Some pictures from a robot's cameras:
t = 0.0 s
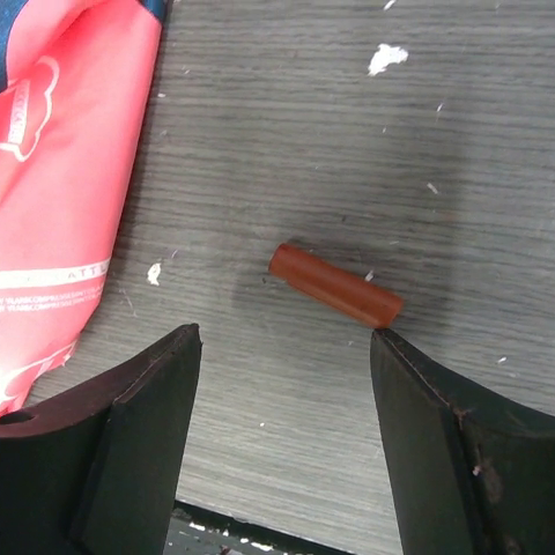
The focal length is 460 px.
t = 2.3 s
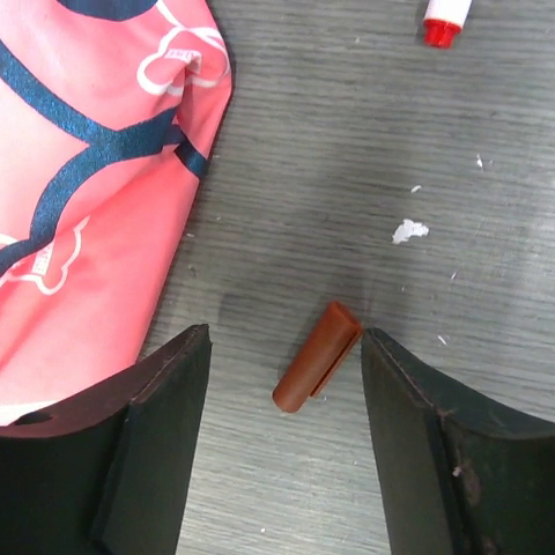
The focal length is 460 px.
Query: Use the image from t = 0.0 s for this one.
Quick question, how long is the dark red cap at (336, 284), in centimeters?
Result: 4.3
